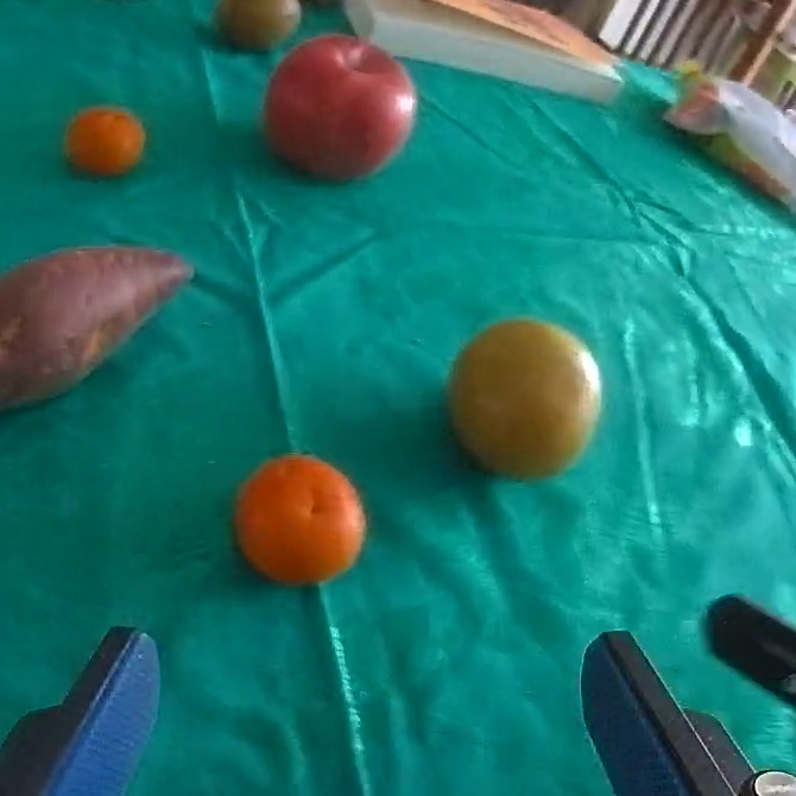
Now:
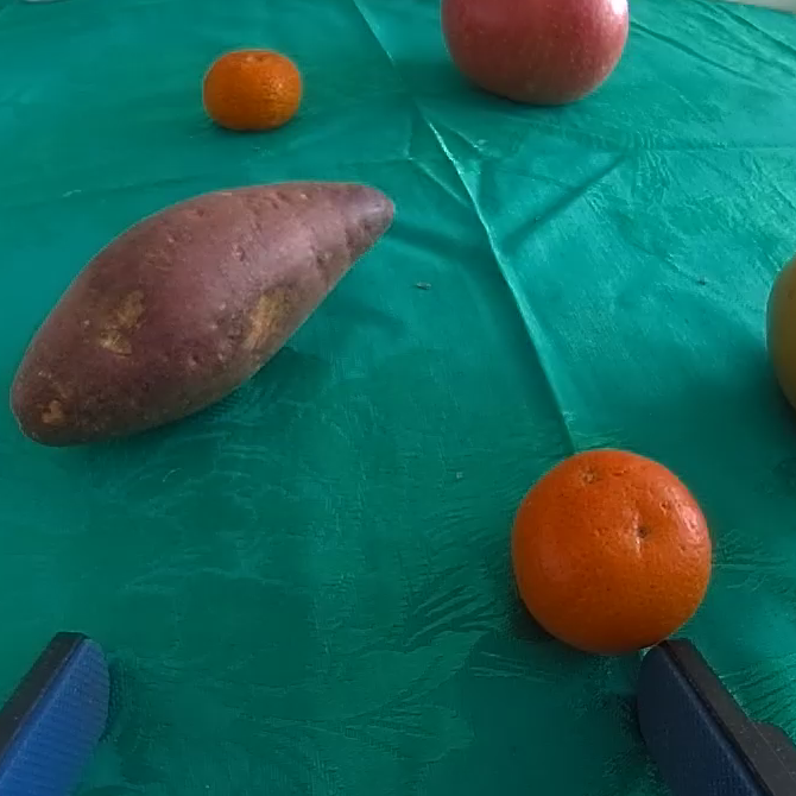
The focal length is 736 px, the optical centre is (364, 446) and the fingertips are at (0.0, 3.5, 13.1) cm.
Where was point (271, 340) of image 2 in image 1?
[98, 356]
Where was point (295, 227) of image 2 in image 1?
[123, 282]
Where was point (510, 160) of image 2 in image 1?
[290, 229]
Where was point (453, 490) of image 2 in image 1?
[206, 470]
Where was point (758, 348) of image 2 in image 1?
[442, 395]
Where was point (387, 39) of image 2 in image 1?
[220, 100]
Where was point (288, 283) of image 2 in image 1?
[114, 320]
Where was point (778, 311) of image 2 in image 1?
[455, 372]
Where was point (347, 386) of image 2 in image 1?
[144, 391]
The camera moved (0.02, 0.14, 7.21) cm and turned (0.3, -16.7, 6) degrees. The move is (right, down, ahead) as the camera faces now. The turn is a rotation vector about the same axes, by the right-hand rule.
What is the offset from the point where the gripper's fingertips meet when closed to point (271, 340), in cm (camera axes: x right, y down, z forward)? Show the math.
Match in image 1: (98, 356)
Lens distortion: too large to triangulate
Depth by eye ≈ 14.3 cm
Right of the camera = (x − centre x) × depth ÷ focal length = (271 − 364) × 14.3 ÷ 736 = -1.8 cm
Down from the camera = (y − centre y) × depth ÷ focal length = (340 − 446) × 14.3 ÷ 736 = -2.1 cm
From the fingertips = (right, down, depth) − fingertips = (-1.8, -2.1, 14.3) − (0.0, 3.5, 13.1) = (-1.8, -5.6, 1.2) cm
Would closing now pinch that exact spot? no
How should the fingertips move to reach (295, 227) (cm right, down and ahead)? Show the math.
Match in image 1: (123, 282)
Lens distortion: large, but it has little effect on this depth
Without the rotation = (123, 282) rotated by (-0.3, 16.7, -6) degrees = (331, 308)
Parallax in y = 308 − 227 = 81 px
Pixels from centre = 308 − 446 = -138 px
Depth = (focal length × move down − pixels from centre × move ahead) ÷ parallax = (736 × 0.14 − (-138) × 7.21) ÷ 81 = (103.04 − (-994.98)) ÷ 81 = 1098.02 ÷ 81 = 13.6 cm
Right of the camera ≈ -1.3 cm
Down from the camera ≈ -4.2 cm
From the fingertips = (right, down, depth) − fingertips = (-1.3, -4.2, 13.6) − (0.0, 3.5, 13.1) = (-1.3, -7.7, 0.5) cm
Would closing now pinch that exact spot? no
